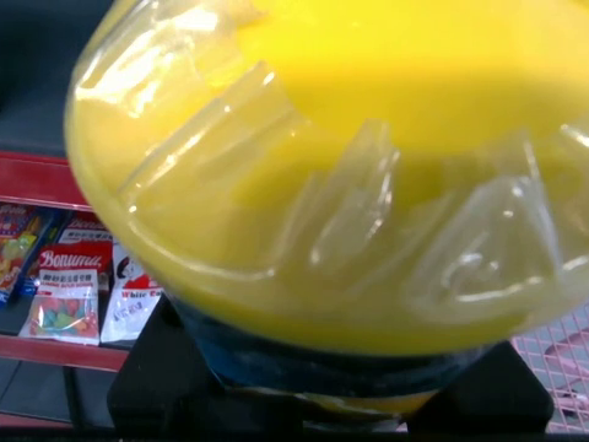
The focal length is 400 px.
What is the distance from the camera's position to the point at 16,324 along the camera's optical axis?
629 mm

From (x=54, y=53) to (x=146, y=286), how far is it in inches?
15.16

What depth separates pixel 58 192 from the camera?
29.9 cm

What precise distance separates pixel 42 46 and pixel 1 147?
0.15 m

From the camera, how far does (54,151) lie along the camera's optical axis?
0.966ft

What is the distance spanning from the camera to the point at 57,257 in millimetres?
669

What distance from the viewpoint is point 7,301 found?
63.7cm

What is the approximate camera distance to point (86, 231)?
722mm

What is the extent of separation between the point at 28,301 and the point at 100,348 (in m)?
0.15

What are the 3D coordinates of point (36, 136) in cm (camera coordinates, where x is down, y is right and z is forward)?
(-6.5, -20.1, 30.2)

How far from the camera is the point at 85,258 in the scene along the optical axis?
66.5 cm

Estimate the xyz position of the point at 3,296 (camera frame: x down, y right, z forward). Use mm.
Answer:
(124, -478, 633)

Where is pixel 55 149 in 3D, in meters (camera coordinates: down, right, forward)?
(-0.055, -0.182, 0.296)

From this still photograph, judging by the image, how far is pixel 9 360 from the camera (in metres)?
0.97

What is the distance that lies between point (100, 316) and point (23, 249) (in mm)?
196

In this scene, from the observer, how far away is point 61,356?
630mm
